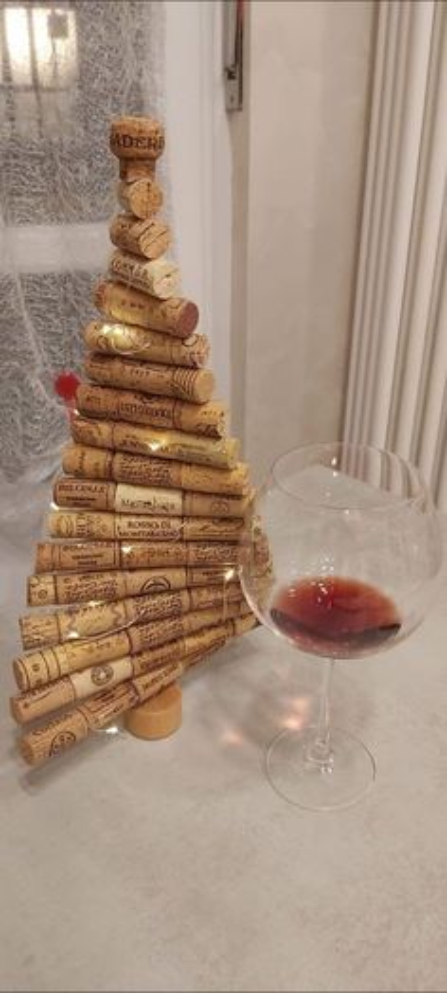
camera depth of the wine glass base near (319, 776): 74.7 cm
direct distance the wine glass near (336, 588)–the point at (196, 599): 9.6 cm
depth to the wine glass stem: 76.8 cm
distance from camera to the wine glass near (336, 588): 77.5 cm
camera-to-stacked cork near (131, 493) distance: 77.7 cm
